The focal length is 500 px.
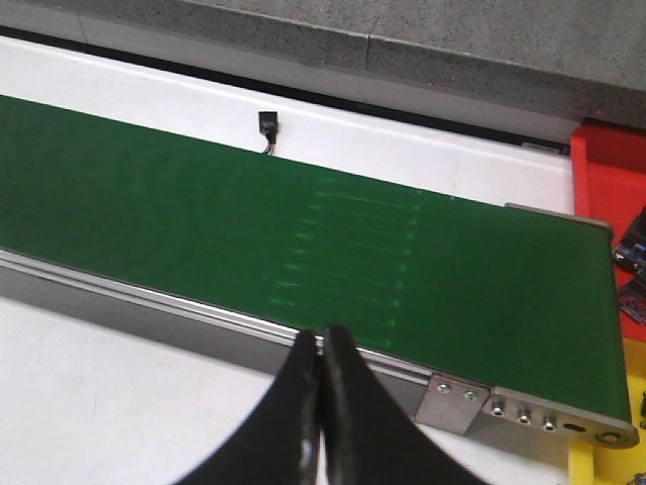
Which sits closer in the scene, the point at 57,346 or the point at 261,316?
the point at 261,316

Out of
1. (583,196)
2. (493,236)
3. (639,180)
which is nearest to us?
(493,236)

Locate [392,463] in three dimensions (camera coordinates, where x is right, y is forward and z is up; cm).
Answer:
(0.9, 6.5, -3.0)

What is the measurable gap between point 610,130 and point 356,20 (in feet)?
0.886

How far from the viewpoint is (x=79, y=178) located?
0.383m

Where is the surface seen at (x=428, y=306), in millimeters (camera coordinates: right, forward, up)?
(69, 316, -48)

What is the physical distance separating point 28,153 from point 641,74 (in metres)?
0.536

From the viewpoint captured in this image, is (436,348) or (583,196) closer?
(436,348)

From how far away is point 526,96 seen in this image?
0.482 m

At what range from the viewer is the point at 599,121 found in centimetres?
48.4

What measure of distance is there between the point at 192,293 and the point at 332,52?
309 mm

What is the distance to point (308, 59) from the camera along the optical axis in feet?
1.724

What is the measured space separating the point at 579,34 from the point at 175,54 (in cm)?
44.2

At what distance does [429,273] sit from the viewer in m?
0.334

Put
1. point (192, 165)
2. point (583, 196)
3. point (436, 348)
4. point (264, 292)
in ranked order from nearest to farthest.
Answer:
point (436, 348) < point (264, 292) < point (192, 165) < point (583, 196)

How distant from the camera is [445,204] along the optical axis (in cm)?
37.5

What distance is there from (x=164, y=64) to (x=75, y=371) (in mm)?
396

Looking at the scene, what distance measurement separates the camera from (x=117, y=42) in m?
0.610

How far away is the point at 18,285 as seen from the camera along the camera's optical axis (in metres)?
0.366

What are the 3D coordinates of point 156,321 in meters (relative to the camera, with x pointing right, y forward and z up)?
(-0.112, 0.344, -0.063)

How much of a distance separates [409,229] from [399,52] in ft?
0.709

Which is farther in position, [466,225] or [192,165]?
[192,165]

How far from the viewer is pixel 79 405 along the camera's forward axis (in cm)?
33.9
